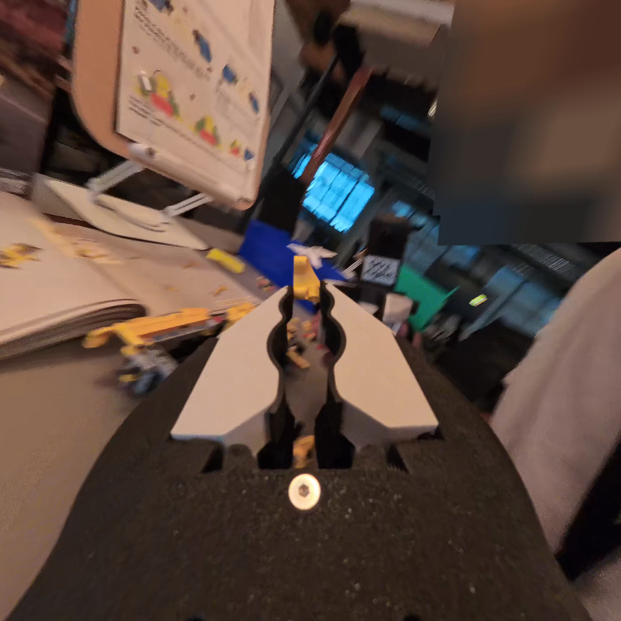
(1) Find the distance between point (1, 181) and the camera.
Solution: Depth: 0.291 meters.
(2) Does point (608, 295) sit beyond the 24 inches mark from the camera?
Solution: no
